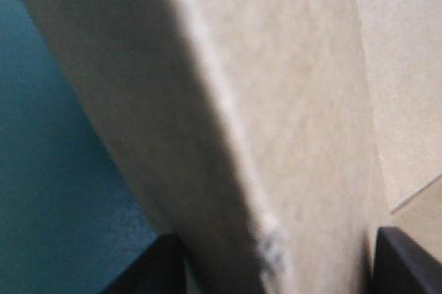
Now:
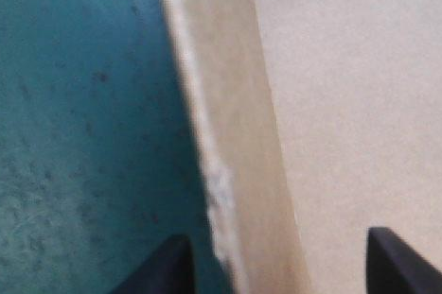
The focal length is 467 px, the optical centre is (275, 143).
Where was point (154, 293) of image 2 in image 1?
on the gripper
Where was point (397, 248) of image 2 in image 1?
on the gripper
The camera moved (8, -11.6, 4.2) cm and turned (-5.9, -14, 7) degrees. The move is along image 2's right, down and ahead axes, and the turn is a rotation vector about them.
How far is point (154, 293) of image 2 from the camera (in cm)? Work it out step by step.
Same point in image 1: it moves with the camera, so can't triangulate
Depth ~ 8.8 cm
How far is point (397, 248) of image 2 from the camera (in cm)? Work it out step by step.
Same point in image 1: it moves with the camera, so can't triangulate
Depth ~ 10.3 cm
